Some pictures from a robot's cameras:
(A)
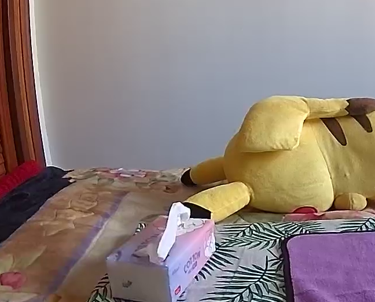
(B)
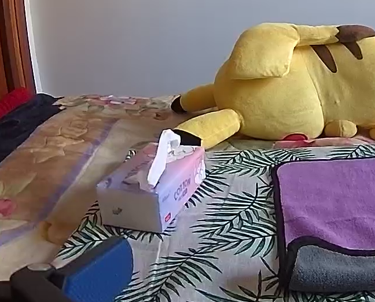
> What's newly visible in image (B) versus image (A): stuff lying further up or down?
down
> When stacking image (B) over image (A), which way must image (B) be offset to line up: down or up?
down
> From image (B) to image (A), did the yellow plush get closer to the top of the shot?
no
